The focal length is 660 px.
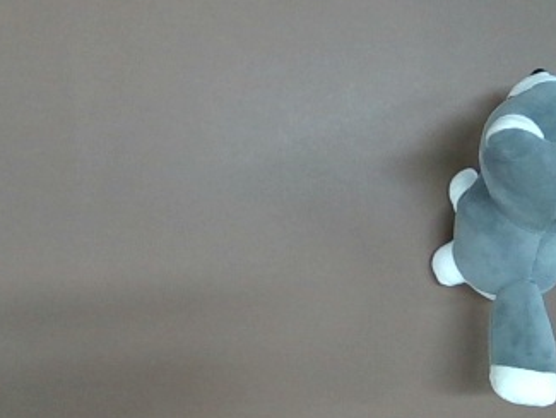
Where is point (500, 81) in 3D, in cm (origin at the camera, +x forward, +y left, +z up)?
(65.4, -21.5, 12.4)

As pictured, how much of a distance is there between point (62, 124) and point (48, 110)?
0.019m

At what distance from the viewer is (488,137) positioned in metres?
0.522

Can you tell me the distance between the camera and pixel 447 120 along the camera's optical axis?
65.1 centimetres

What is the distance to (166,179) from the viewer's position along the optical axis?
0.635 metres

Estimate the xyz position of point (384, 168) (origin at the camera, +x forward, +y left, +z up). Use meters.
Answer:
(0.649, -0.102, 0.039)

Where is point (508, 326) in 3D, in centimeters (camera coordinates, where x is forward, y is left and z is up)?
(55.9, -18.9, -9.6)

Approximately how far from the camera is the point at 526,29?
0.654 metres

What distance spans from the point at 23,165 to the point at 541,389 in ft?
1.637

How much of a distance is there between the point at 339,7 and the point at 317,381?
0.362 metres

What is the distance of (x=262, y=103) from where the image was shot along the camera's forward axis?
63.9 centimetres

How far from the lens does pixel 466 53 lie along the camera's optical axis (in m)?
0.651

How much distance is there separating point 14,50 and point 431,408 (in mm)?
534

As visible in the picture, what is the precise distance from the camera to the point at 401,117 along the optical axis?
0.648 metres

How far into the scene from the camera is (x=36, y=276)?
2.064 ft

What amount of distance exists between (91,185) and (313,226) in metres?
0.219

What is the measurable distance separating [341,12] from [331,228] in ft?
0.685

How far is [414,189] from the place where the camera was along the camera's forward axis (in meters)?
0.651
